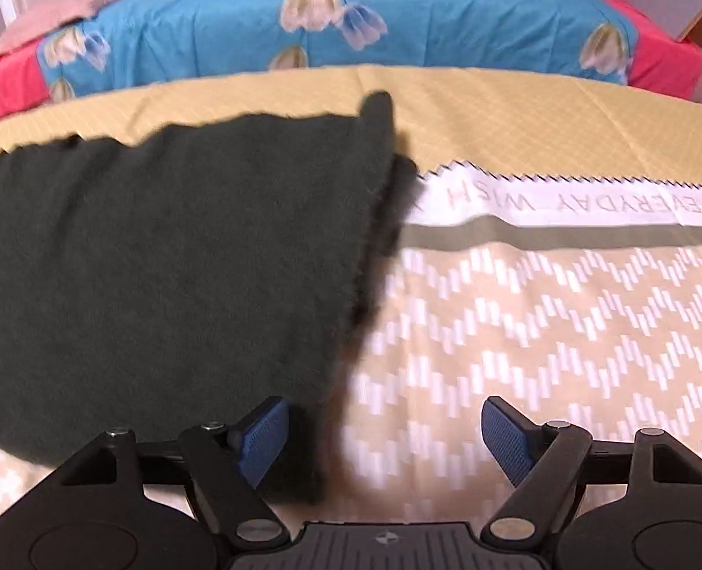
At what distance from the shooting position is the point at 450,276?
242mm

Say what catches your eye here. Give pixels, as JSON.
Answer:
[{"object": "white lettered band", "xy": [606, 208]}]

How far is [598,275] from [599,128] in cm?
18.4

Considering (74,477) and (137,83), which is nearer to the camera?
(74,477)

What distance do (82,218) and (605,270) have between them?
0.357 m

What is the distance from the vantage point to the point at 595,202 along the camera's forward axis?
10.83 inches

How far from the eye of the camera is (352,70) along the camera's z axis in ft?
1.311

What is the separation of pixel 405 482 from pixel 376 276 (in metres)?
0.115

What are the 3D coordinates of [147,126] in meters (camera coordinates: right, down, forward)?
(-0.192, -0.148, 0.352)

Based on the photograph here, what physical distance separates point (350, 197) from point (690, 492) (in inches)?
8.66

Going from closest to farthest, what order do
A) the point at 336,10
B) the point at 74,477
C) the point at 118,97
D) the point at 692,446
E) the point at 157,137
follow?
the point at 74,477 < the point at 692,446 < the point at 157,137 < the point at 118,97 < the point at 336,10

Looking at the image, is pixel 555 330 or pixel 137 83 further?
pixel 137 83

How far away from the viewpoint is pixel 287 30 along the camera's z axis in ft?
2.354

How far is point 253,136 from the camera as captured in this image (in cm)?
29.7

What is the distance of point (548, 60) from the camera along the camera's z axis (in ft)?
2.406

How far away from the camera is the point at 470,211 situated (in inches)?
10.55

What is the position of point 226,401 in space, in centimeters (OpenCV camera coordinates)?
(-5.9, 5.4, 19.2)

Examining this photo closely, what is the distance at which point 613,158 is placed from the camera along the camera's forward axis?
30.5 centimetres
